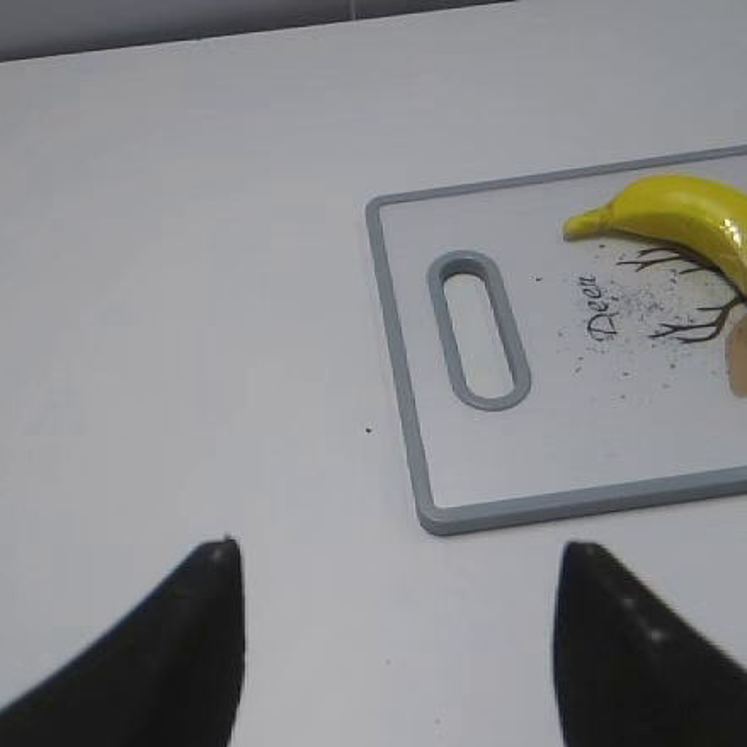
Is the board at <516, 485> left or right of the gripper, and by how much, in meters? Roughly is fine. Right by 0.06 meters.
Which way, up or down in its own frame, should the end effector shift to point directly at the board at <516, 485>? Down.
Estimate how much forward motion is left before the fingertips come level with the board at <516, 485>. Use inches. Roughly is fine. Roughly 9 inches.
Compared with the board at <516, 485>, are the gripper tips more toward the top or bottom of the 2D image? Bottom.
